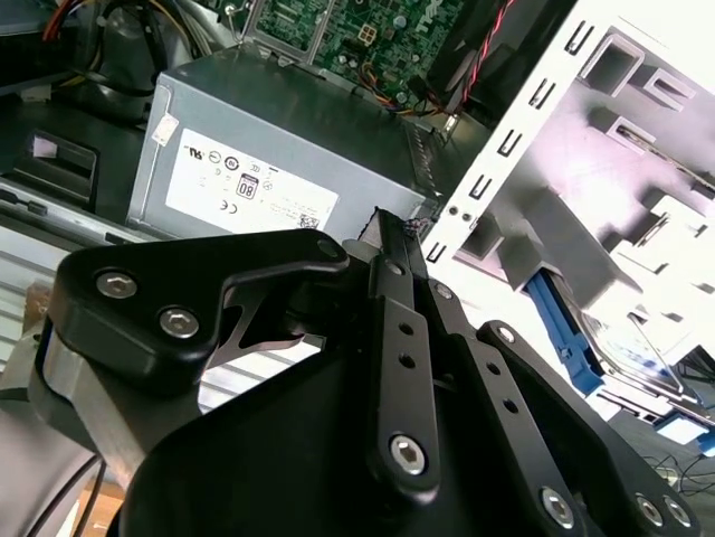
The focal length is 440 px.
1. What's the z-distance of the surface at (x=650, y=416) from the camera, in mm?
293 mm
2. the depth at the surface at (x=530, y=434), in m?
0.077 m
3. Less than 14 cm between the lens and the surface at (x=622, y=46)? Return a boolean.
false
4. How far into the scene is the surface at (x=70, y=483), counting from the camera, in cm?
40.2 cm
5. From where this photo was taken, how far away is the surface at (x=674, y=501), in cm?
8.0 cm
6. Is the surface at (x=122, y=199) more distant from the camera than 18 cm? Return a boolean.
true
